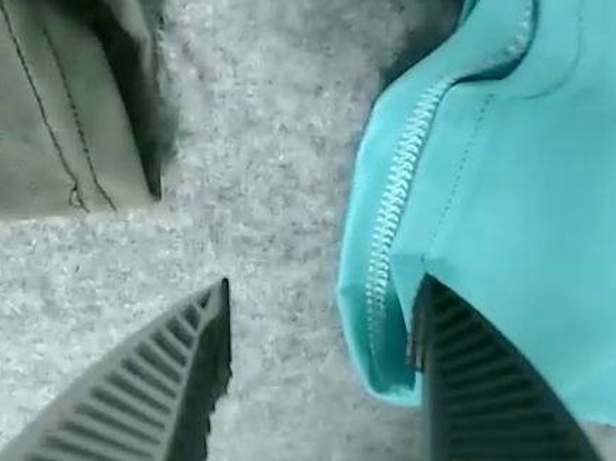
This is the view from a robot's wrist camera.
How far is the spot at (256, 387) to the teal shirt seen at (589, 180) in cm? Approximately 11.6 cm
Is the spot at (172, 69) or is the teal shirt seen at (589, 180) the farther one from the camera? The teal shirt seen at (589, 180)
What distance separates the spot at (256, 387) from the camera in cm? Approximately 20.9 cm
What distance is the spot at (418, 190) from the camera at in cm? Approximately 17.3 cm
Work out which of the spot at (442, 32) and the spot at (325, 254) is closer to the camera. The spot at (442, 32)
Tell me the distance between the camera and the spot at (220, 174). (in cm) Approximately 17.1 cm
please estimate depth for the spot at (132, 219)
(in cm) Approximately 17.6 cm
